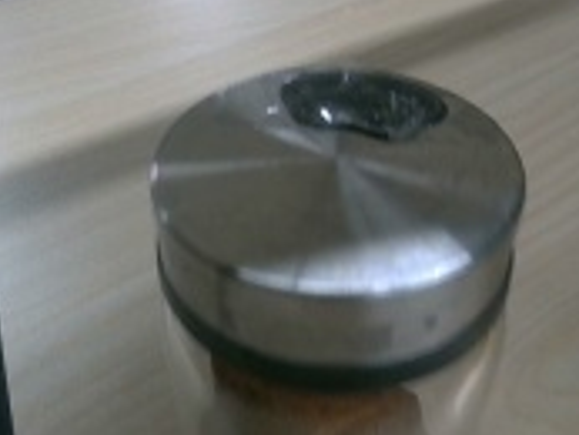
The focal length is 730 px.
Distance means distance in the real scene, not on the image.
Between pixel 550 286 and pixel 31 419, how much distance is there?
16.2cm

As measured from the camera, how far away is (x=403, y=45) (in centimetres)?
35.2

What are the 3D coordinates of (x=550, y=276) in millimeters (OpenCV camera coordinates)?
(85, 19, 236)

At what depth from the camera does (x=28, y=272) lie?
0.777ft

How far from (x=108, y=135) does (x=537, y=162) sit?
0.557 feet

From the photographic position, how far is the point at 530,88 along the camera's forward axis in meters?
0.323

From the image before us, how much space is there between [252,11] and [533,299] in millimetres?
220

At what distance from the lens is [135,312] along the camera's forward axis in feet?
0.738

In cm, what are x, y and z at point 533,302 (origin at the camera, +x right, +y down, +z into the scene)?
(7.7, 2.7, 22.7)

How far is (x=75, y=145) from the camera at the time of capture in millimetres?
290

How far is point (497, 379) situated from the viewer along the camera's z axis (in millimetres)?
205

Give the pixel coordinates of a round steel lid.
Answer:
(336, 346)

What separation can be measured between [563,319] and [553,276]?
0.74 inches

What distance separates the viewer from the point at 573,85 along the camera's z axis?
0.324 m

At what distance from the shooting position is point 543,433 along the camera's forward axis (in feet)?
0.628
